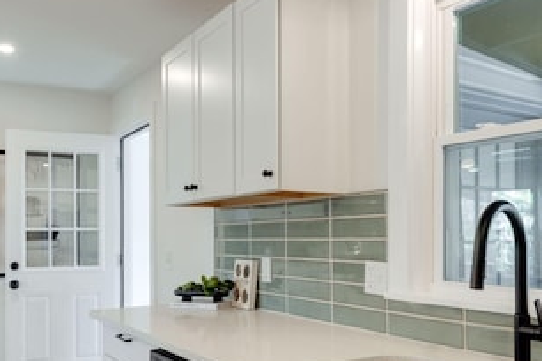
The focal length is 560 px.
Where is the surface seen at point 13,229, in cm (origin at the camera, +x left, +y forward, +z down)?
(187, 410, 37)

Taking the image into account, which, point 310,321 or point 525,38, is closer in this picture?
point 525,38

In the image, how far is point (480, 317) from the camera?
1.62 meters

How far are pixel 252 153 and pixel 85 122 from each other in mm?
2931

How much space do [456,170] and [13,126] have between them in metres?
3.62

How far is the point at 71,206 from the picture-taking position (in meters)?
4.37

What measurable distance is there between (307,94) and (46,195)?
287 centimetres

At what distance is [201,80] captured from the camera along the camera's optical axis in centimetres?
257

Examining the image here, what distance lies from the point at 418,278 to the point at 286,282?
0.77 m

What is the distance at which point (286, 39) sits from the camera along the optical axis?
2.10 meters

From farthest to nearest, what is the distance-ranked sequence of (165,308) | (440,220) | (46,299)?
(46,299) > (165,308) > (440,220)

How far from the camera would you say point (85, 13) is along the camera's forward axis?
3066 mm

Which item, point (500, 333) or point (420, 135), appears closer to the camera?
point (500, 333)

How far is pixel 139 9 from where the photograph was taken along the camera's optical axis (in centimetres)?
303

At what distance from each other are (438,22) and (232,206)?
134cm

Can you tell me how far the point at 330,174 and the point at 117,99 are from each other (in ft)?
9.78

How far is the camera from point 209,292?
266cm

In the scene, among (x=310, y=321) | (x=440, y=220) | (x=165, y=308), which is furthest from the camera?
(x=165, y=308)

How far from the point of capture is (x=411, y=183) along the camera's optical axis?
1.87 m

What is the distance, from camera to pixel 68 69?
406 cm

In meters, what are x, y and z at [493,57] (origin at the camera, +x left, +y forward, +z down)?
(-0.70, 1.84, -0.38)

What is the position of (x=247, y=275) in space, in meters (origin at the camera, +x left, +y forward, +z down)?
(0.12, 2.69, 0.46)

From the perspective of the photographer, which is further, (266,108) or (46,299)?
(46,299)
